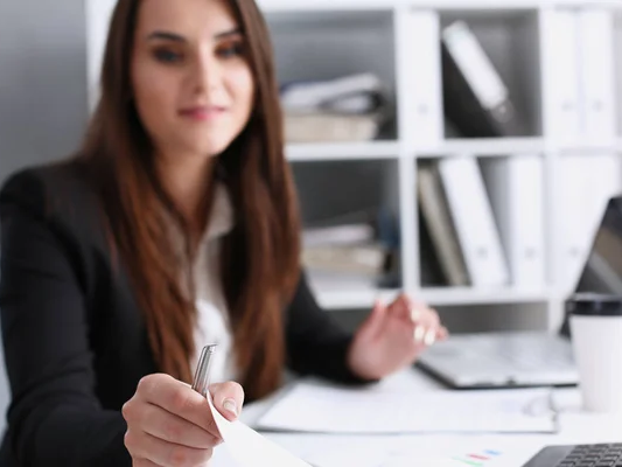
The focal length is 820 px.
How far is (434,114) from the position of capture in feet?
5.83

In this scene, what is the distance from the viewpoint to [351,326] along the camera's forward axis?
2.11 m

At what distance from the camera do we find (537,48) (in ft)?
5.95

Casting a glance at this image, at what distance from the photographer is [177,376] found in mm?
1251

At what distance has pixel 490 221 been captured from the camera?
177cm

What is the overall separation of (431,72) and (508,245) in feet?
1.35

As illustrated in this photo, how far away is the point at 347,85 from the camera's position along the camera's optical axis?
1787 millimetres

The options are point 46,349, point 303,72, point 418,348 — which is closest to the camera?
point 46,349

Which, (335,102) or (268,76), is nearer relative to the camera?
(268,76)

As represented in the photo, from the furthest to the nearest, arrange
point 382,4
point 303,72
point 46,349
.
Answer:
point 303,72, point 382,4, point 46,349

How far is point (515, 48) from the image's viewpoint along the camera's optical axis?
2035 mm

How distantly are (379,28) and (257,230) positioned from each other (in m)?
0.83

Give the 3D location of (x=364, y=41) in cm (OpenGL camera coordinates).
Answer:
(13, 48, -206)

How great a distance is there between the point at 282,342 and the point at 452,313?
2.61 feet

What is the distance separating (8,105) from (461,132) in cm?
106

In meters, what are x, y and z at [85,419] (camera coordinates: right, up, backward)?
(-0.24, -0.20, -0.87)

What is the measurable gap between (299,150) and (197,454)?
1.14 meters

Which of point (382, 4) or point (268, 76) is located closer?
point (268, 76)

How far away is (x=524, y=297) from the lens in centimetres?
176

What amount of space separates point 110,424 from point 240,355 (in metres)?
0.55

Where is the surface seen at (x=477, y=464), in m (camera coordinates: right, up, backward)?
(0.16, -0.22, -0.77)

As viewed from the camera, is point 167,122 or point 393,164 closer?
point 167,122

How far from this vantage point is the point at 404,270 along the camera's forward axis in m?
1.76
